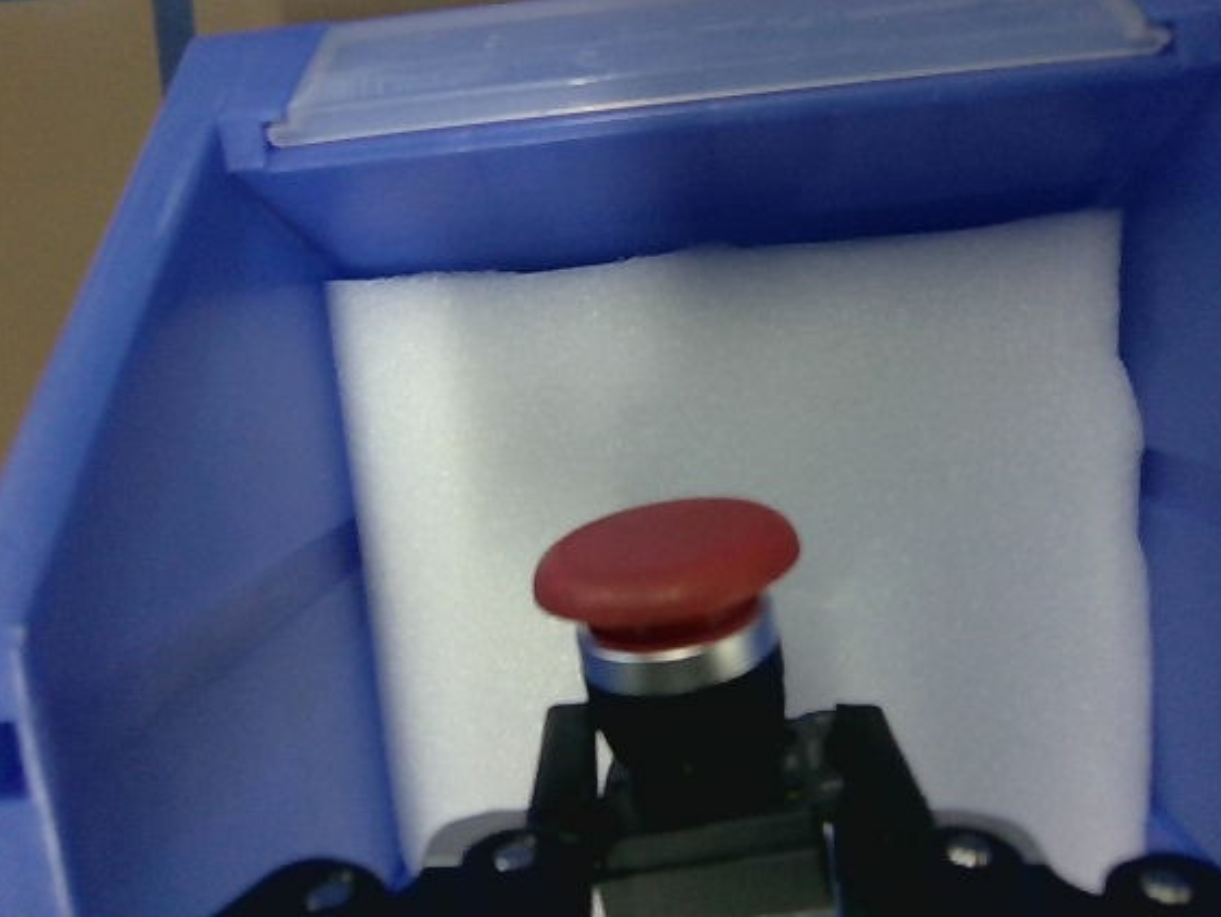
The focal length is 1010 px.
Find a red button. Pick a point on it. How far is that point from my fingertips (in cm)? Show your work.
Where the fingertips would meet: pixel (729, 760), depth ≈ 16.0 cm
Red button: pixel (668, 574), depth ≈ 14.4 cm
Ahead = object depth − fingertip depth = 14.4 − 16.0 = -1.6 cm
Right of the fingertips ≈ -1.0 cm
Down from the fingertips ≈ -3.2 cm
Distance = √(ahead² + right² + down²) = √((-1.6)² + (-1.0)² + (-3.2)²) = 3.7 cm
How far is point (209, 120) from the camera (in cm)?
18.3
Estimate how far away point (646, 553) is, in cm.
15.2
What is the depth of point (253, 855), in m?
0.171
